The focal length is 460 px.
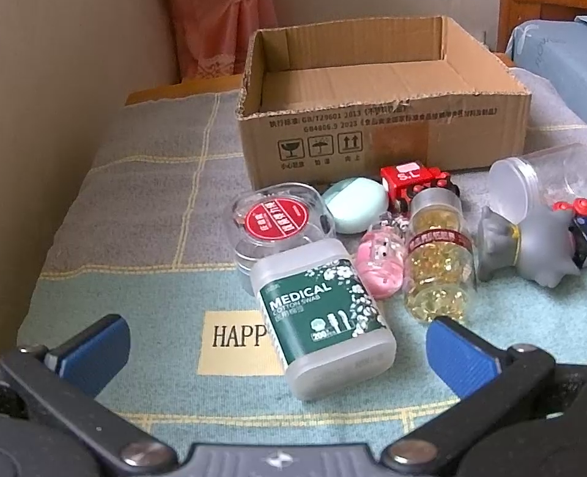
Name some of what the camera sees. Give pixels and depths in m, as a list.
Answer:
- mint-green oval case [355,199]: 0.351 m
- red label [277,220]: 0.316 m
- red toy train [416,182]: 0.351 m
- small pink charm [383,260]: 0.299 m
- open cardboard box [381,119]: 0.352 m
- white cotton swab box [320,311]: 0.252 m

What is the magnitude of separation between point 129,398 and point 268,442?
9.3 cm

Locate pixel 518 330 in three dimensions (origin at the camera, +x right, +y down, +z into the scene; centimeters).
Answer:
(14.9, 6.2, 27.0)

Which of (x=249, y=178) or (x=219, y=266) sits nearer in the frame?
(x=219, y=266)

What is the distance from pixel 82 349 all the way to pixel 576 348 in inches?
11.17

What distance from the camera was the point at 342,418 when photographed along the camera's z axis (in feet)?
0.800

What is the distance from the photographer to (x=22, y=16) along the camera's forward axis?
1.337 ft

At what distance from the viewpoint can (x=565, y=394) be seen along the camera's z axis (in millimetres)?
87

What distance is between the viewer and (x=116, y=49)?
26.86 inches

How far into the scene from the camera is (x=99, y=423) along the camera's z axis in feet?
0.224

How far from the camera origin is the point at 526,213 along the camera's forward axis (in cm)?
31.0

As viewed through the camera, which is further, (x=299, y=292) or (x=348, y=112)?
(x=348, y=112)

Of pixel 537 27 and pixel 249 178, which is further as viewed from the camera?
pixel 537 27

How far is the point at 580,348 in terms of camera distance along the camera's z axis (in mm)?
250

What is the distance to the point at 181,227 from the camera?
14.90 inches

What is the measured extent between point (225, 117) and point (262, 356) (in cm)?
32.1

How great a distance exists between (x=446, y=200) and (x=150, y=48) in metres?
0.766

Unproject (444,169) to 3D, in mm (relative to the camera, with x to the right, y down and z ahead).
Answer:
(136, -60, 388)
